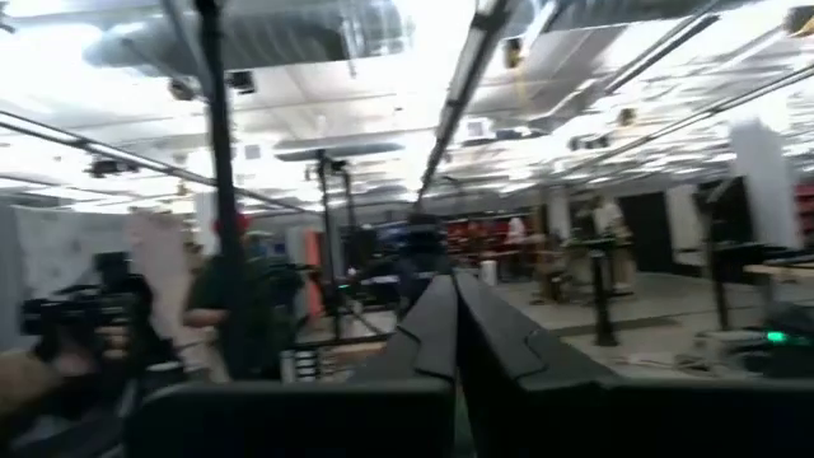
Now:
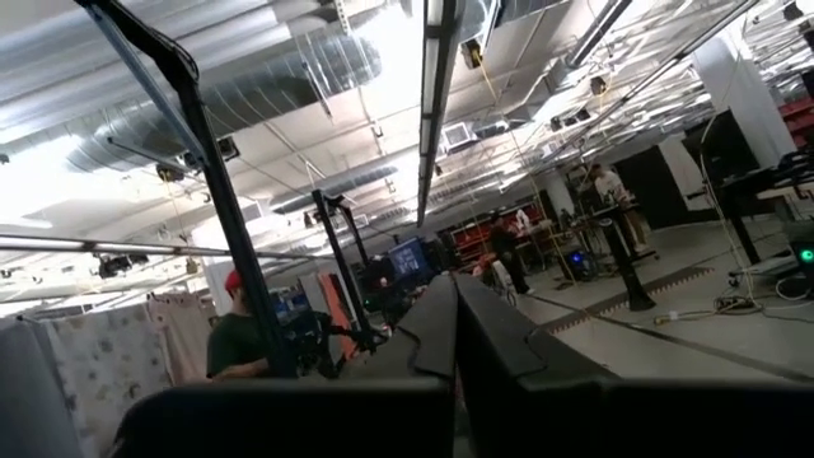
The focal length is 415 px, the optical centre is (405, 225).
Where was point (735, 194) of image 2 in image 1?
[726, 259]
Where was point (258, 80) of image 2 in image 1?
[291, 22]
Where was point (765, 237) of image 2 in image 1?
[741, 307]
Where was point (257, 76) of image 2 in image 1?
[290, 18]
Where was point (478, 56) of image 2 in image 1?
[517, 57]
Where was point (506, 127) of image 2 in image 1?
[525, 135]
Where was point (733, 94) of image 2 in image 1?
[753, 162]
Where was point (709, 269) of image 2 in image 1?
[679, 323]
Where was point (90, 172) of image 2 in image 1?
[101, 68]
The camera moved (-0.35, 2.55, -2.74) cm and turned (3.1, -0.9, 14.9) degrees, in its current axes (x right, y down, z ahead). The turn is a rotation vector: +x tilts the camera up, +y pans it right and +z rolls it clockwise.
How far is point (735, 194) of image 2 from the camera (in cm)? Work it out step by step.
Match in image 1: (726, 259)
Lens distortion: small
Corrected for the turn = (726, 259) rotated by (-3.1, 0.9, -14.9) degrees = (737, 196)
Disparity in x = 737 - 735 = 2 px, too small to triangulate
Depth by eye ≈ 351.2 cm
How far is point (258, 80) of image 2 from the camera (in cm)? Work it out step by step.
Match in image 1: (291, 22)
Lens distortion: small
Corrected for the turn = (291, 22) rotated by (-3.1, 0.9, -14.9) degrees = (256, 84)
Disparity in y = 84 - 80 = 4 px, too small to triangulate
Depth by eye ≈ 262.3 cm
